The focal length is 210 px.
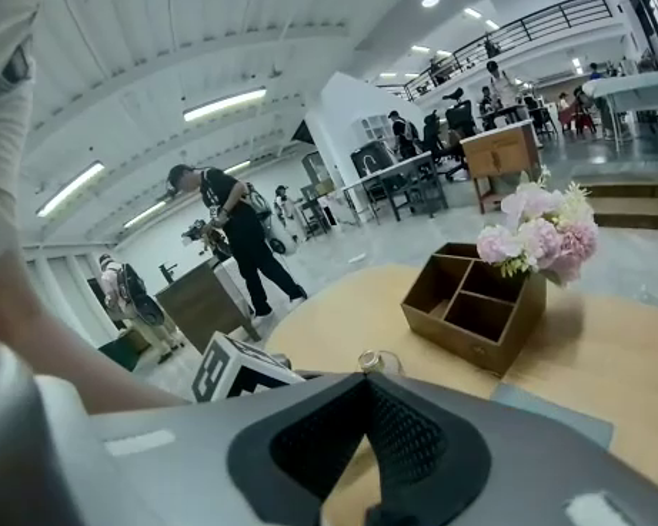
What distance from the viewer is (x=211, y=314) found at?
1518 millimetres

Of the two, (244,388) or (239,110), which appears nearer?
(244,388)

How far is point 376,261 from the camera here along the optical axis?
79.63 inches

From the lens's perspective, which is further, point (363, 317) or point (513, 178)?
point (513, 178)

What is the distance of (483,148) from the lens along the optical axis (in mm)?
1405

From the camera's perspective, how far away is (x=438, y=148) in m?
2.561

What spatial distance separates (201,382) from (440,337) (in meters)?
0.309

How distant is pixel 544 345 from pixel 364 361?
0.834 feet

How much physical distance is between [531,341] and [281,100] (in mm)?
4635

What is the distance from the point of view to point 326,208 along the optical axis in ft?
14.244

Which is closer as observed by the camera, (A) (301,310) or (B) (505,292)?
(B) (505,292)

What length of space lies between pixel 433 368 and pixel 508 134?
189.0 centimetres

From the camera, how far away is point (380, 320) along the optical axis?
461 millimetres

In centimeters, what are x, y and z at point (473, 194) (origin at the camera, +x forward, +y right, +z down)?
(202.7, 159.5, -79.4)

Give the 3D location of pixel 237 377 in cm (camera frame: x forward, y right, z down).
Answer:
(14.3, -6.8, 8.2)

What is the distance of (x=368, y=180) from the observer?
327.1cm

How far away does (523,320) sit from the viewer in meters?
0.199

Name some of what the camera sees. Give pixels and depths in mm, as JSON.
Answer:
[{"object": "bottle", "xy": [377, 362], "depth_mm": 236}]
